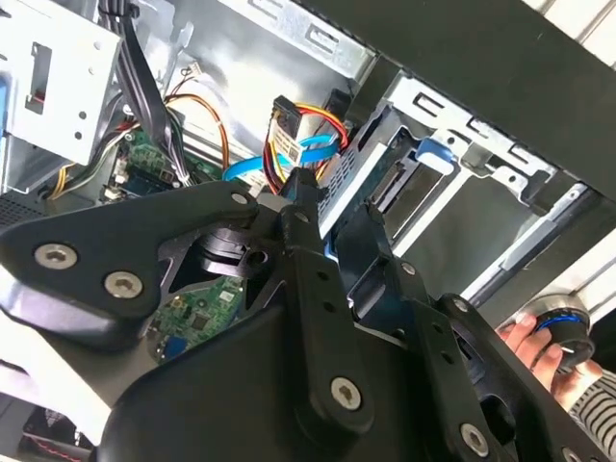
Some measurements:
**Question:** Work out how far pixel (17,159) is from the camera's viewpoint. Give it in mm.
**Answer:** 182 mm

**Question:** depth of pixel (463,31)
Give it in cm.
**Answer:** 12.7 cm

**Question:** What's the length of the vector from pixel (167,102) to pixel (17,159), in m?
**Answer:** 0.132 m

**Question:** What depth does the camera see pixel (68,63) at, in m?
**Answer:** 0.147 m

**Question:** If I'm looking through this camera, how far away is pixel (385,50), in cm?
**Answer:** 13.1 cm

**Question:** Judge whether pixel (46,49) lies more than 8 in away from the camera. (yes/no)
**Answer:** No

